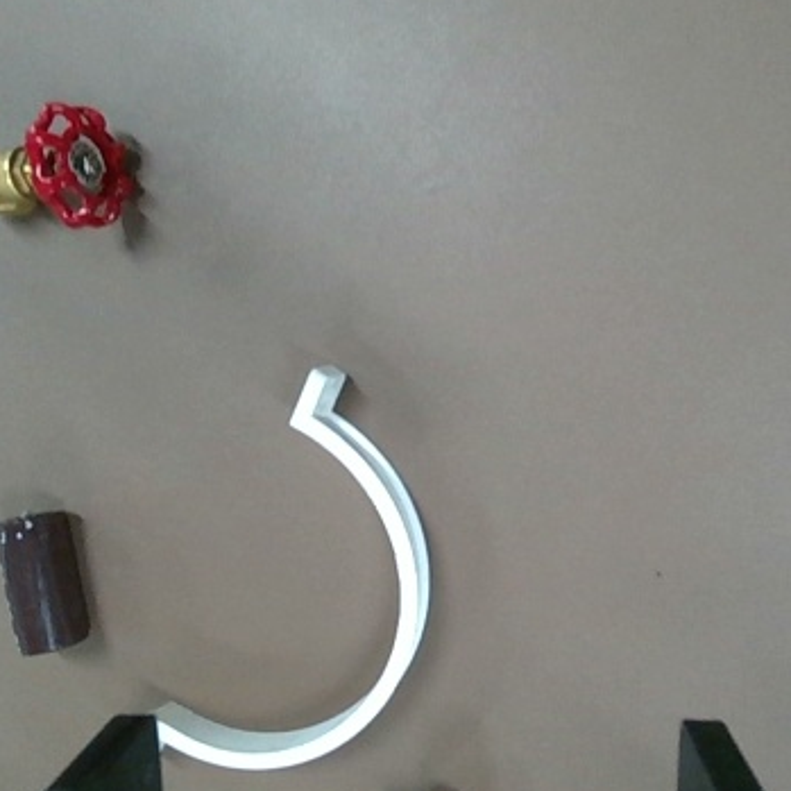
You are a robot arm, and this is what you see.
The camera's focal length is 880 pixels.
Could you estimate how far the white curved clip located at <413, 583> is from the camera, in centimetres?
35.9 cm
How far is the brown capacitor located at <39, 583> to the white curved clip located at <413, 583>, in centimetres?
17.2 cm
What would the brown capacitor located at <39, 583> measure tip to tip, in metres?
0.063 m
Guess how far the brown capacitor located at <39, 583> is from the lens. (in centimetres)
39.0 cm
